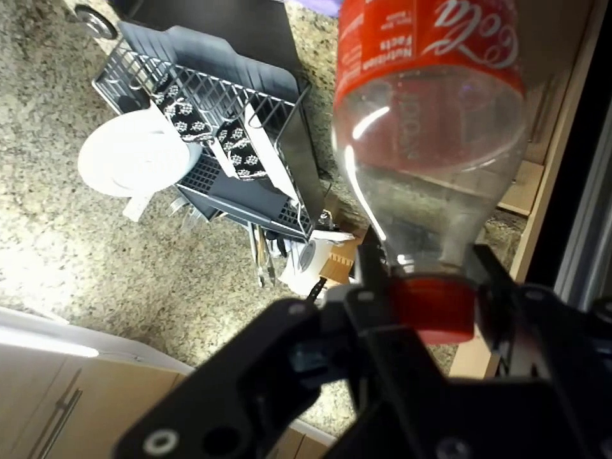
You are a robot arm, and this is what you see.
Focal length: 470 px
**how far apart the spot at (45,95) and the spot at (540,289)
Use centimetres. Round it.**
105 cm

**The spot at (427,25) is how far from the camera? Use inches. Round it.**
6 in

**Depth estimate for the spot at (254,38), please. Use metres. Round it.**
0.78 m

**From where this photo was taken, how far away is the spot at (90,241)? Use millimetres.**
1212 mm

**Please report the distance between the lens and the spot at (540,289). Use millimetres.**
124 mm

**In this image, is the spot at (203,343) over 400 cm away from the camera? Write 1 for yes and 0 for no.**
0

